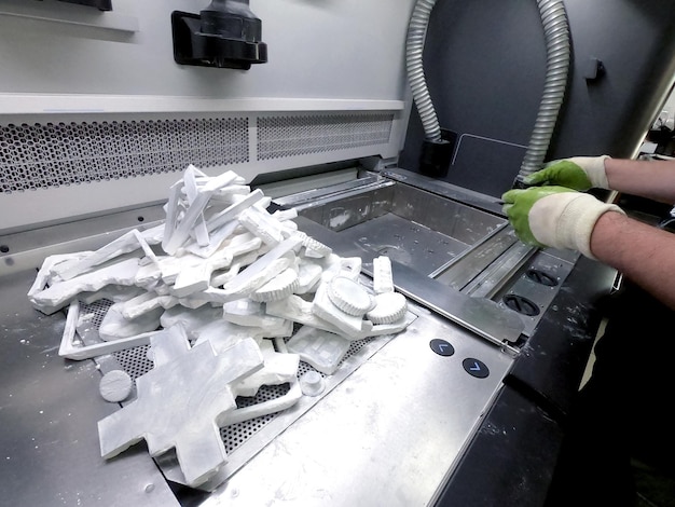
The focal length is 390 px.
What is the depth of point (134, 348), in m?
0.462
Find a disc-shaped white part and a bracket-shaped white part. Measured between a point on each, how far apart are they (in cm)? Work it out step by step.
Disc-shaped white part: pixel (349, 296), depth ≈ 48.5 cm
Bracket-shaped white part: pixel (84, 285), depth ≈ 49.9 cm
Gap in the image plane ≈ 33.5 cm
Depth gap = 49.9 - 48.5 = 1.4 cm
Total distance = sqrt(gap in the image plane^2 + depth gap^2) = sqrt(33.5^2 + 1.4^2) = 33.5 cm
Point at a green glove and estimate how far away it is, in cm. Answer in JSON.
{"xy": [554, 217], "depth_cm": 55.5}
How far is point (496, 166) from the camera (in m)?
0.997
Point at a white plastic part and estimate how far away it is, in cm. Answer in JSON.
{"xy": [182, 408], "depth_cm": 37.4}
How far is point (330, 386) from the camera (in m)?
0.448
